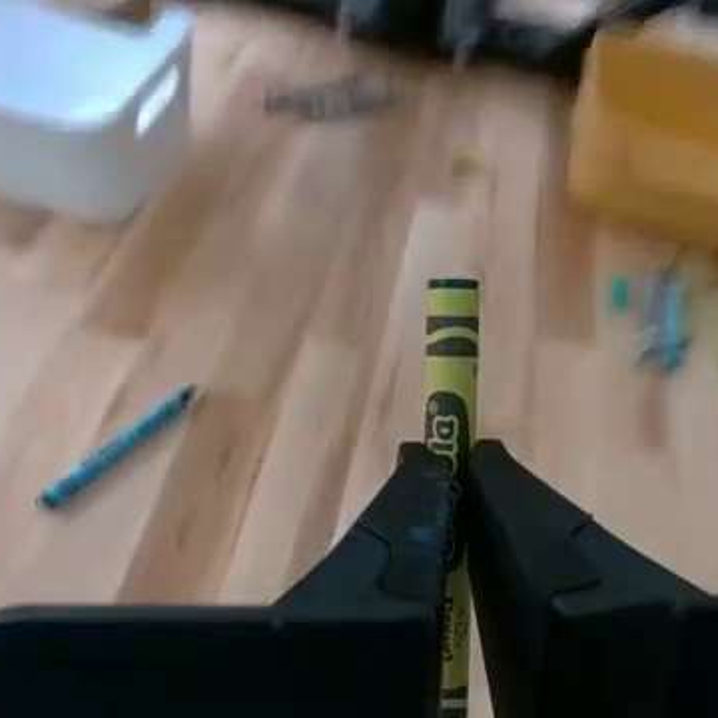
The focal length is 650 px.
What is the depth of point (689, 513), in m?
0.355
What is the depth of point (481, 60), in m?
0.591
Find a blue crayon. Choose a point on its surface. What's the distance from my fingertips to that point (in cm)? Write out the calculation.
Where the fingertips would meet: at (453, 477), depth: about 11.0 cm
Blue crayon: at (54, 497), depth: about 30.7 cm
Forward = object depth - fingertip depth = 30.7 - 11.0 = 19.7 cm
Right of the fingertips: about -17.2 cm
Down from the fingertips: about 4.5 cm
Straight-line distance = sqrt(forward^2 + right^2 + down^2) = sqrt(19.7^2 + (-17.2)^2 + 4.5^2) = 26.5 cm
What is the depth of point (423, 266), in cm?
43.4
